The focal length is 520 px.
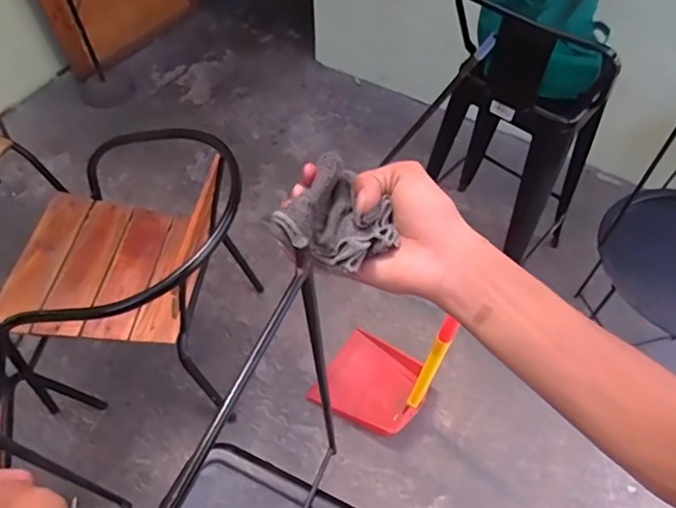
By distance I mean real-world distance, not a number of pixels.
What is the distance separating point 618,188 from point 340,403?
1407 millimetres

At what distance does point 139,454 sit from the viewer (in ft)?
4.751

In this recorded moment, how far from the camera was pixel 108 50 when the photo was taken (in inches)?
92.77

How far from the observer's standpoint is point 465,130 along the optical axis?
2.236 metres

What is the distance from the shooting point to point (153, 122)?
223.1cm

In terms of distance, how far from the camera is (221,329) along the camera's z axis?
1.681 meters

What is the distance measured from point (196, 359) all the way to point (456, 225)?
4.668 ft

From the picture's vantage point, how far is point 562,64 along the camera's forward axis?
1.102 m

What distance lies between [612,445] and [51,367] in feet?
5.362

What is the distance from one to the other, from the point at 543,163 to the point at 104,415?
4.516ft

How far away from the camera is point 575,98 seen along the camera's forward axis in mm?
1156

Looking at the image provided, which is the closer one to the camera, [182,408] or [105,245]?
[105,245]

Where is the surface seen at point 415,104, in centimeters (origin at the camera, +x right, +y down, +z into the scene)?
(35.0, -66.8, 234.4)

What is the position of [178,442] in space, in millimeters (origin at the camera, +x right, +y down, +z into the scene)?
(-439, 519, 1440)

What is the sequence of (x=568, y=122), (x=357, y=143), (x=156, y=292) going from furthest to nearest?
(x=357, y=143) → (x=568, y=122) → (x=156, y=292)

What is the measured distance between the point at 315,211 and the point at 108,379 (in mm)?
1421

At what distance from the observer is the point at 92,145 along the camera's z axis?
238.6 centimetres

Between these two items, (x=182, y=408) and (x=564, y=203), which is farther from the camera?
(x=564, y=203)

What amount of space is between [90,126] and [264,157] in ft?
2.883

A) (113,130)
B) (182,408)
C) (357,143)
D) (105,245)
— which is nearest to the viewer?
(105,245)

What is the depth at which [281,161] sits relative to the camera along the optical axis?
2114 mm

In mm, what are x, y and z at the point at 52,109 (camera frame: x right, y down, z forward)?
(-1273, -647, 2342)

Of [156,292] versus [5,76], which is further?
[5,76]
